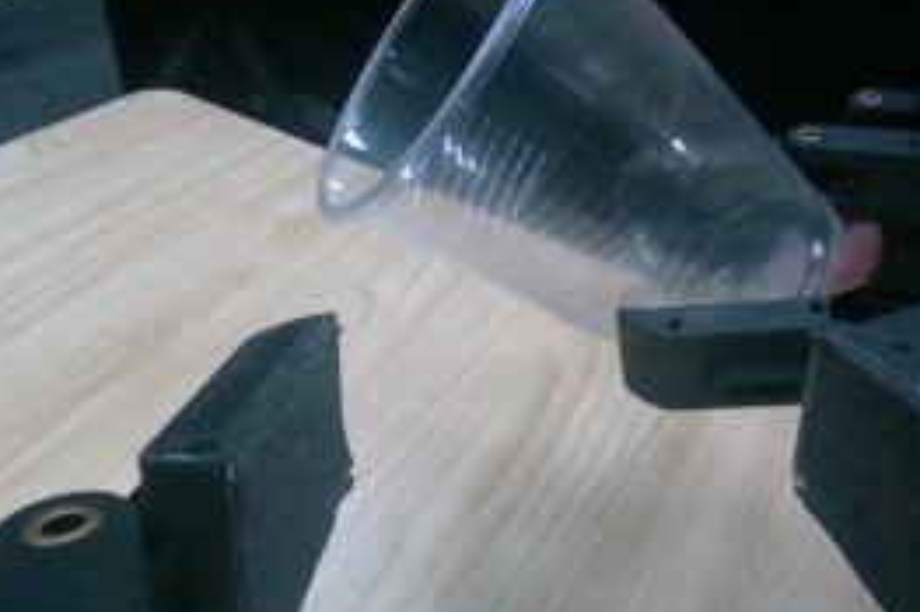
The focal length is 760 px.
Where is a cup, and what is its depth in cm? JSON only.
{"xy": [585, 173], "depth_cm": 12.6}
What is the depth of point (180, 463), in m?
0.066
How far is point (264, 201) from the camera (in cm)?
44.3
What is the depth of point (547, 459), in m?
0.328
